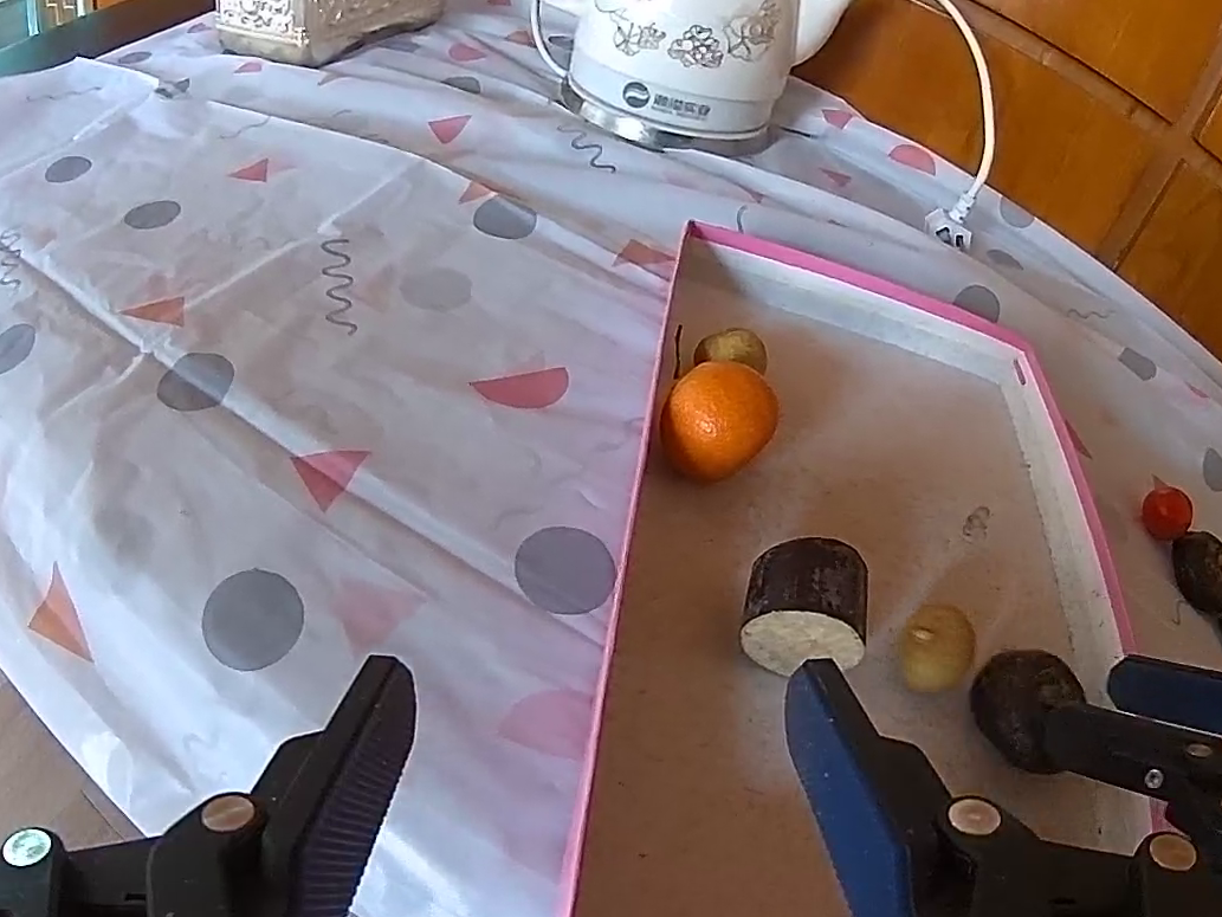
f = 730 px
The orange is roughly 0.041 m across.
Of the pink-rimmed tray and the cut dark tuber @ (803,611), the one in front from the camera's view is the cut dark tuber.
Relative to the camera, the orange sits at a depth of 0.225 m.
